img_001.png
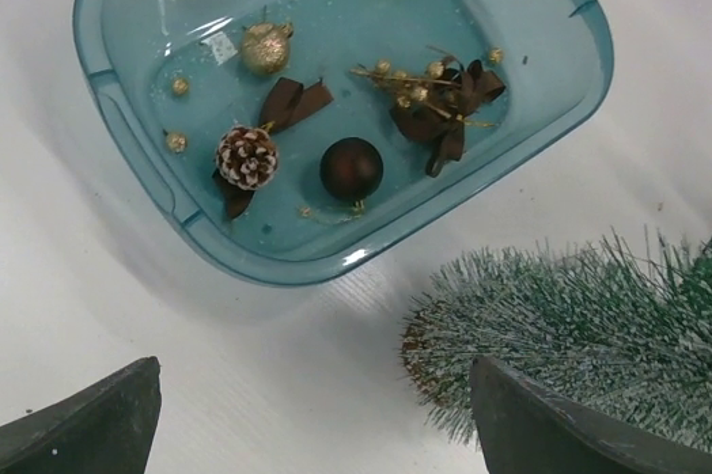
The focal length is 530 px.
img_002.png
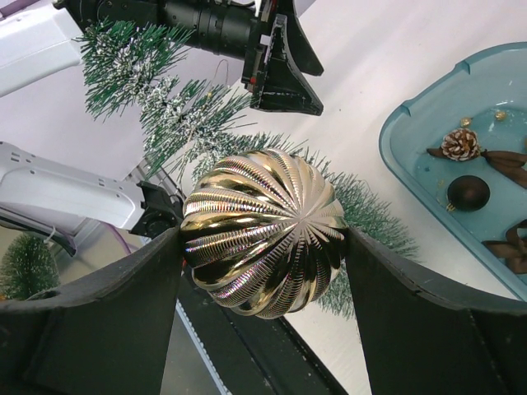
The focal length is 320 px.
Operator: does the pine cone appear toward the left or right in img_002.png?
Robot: right
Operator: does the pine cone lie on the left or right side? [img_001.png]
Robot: left
